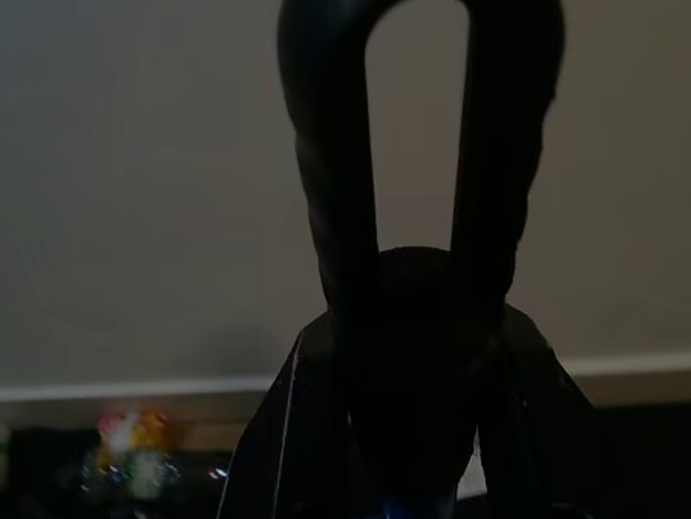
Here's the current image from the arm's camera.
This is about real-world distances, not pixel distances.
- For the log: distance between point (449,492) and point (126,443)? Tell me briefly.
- Point (449,492) and point (126,443) sit about 32.1 in from each other.
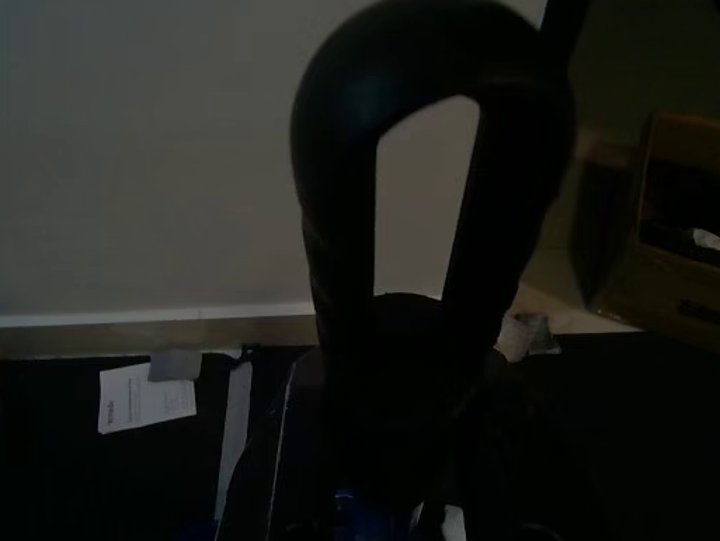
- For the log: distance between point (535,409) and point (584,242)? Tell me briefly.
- Point (535,409) and point (584,242) sit about 38.2 in from each other.
